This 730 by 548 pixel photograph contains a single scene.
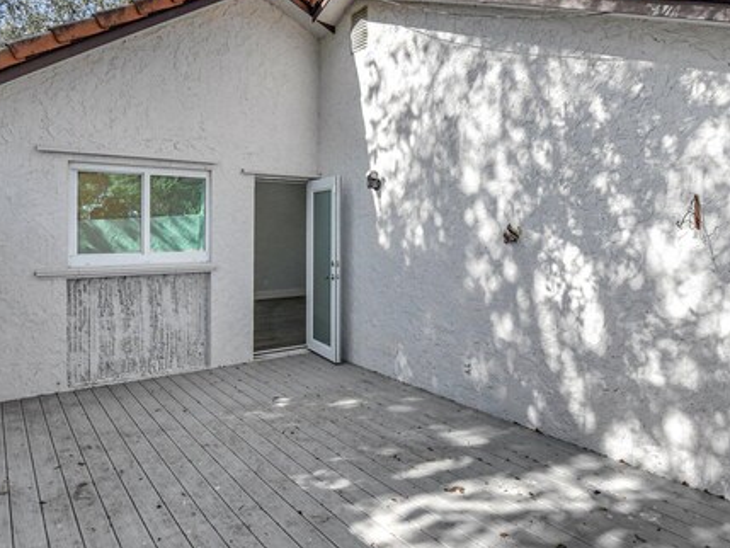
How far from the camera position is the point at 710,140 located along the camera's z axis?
12.2 feet

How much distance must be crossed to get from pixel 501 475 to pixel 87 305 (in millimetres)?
5052

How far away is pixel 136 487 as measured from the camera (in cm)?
386

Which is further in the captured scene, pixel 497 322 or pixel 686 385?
pixel 497 322

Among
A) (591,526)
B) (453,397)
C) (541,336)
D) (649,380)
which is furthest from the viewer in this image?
(453,397)

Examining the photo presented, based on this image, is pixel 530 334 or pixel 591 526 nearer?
pixel 591 526

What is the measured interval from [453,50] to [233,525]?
196 inches

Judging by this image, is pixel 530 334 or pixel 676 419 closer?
pixel 676 419

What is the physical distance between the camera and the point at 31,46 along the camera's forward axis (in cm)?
521

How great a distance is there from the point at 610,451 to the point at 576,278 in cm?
147

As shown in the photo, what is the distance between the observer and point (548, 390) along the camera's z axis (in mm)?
4855

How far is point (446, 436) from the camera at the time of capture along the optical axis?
193 inches

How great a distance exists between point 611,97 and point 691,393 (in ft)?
7.83

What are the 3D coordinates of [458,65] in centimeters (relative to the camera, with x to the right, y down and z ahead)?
(102, -227, 556)

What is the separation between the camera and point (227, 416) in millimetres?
5370

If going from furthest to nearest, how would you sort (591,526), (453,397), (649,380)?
1. (453,397)
2. (649,380)
3. (591,526)

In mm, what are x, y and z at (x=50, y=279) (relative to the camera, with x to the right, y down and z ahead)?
(-3660, 65, 5919)

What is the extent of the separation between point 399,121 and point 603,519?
187 inches

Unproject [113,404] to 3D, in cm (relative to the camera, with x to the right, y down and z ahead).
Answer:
(-279, 144, 571)

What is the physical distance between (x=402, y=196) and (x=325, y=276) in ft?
6.30

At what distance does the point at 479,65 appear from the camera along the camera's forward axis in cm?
532

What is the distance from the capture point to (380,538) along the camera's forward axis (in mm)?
3255

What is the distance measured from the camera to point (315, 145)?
8.02 meters
